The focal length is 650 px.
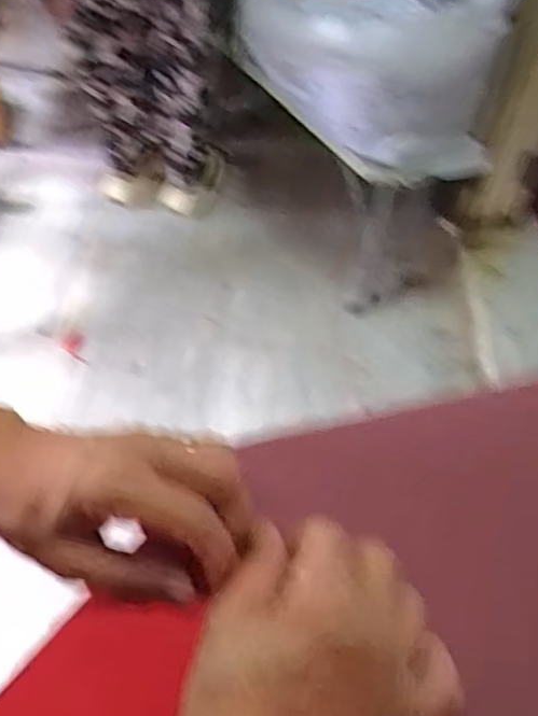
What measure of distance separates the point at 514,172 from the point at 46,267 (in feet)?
3.873

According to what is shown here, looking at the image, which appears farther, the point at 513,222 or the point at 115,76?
the point at 513,222

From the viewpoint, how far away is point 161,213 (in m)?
1.683

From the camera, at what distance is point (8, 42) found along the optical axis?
214.9cm

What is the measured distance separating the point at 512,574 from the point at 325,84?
0.995 meters

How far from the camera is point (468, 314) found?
1.529m

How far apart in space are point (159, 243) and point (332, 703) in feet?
4.879

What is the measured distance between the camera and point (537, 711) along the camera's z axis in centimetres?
47.0

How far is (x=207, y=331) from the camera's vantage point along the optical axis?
4.914 ft

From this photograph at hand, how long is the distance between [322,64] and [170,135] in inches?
20.75

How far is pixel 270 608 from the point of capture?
0.261 m

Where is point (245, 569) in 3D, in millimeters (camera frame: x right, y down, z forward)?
(-11, 95, 297)

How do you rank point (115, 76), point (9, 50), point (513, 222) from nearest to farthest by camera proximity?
1. point (115, 76)
2. point (513, 222)
3. point (9, 50)

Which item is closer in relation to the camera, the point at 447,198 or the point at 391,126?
the point at 391,126

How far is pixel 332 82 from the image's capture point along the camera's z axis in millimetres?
1194

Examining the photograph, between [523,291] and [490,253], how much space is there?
122 millimetres

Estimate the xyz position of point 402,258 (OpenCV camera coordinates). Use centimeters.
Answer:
(32.1, -23.9, 155.8)

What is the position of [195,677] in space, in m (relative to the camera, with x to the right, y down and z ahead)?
(-0.028, 0.120, 0.250)

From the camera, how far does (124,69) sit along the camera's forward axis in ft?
4.766

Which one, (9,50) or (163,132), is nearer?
(163,132)

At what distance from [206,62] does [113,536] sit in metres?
1.324

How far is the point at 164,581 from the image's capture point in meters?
0.305

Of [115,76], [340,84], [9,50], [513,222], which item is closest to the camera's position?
[340,84]
